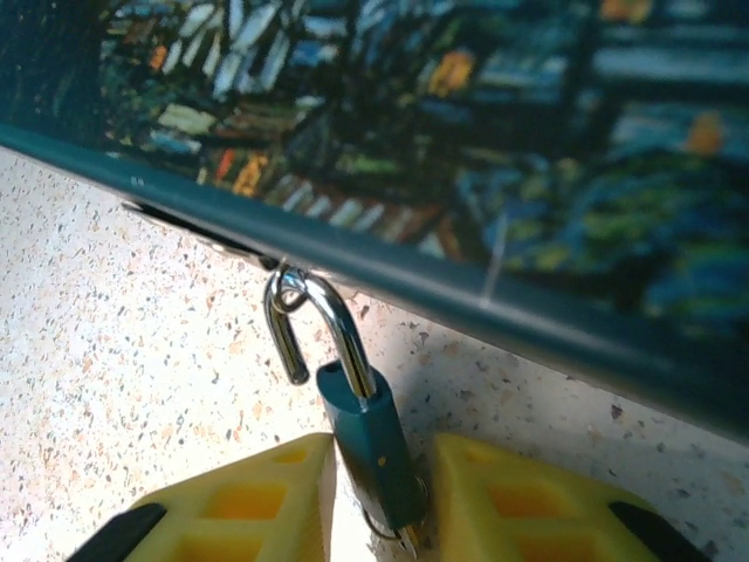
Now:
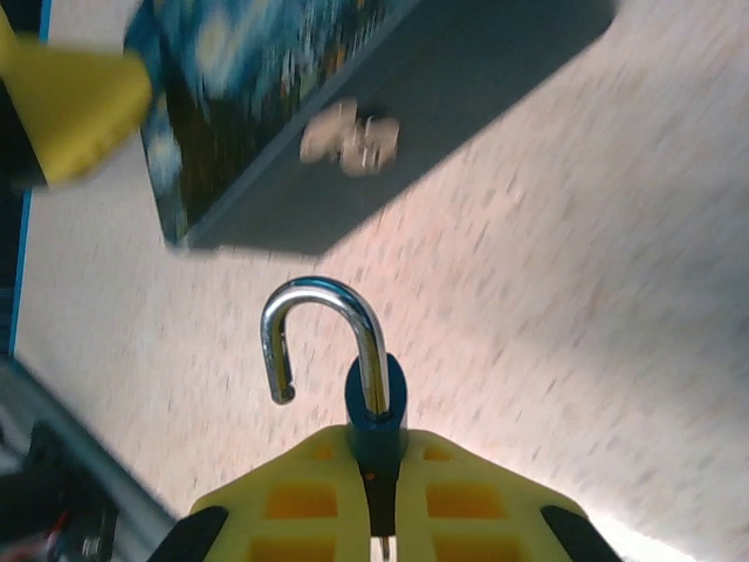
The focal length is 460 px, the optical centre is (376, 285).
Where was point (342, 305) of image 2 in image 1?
moved
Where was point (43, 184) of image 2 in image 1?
out of view
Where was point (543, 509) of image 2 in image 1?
on the gripper
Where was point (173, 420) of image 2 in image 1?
out of view
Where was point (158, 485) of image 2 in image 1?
out of view
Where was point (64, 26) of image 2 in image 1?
out of view
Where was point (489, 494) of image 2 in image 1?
on the gripper
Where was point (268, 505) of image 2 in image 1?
on the gripper
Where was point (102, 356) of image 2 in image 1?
out of view
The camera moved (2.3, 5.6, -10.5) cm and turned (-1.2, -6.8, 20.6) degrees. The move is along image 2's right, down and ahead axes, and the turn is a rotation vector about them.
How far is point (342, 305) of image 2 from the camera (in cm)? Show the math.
In image 1: it moved, so can't triangulate
Depth by eye ≈ 6.9 cm
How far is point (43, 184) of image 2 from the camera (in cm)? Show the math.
In image 1: out of view, so can't triangulate
Depth by eye ≈ 18.5 cm
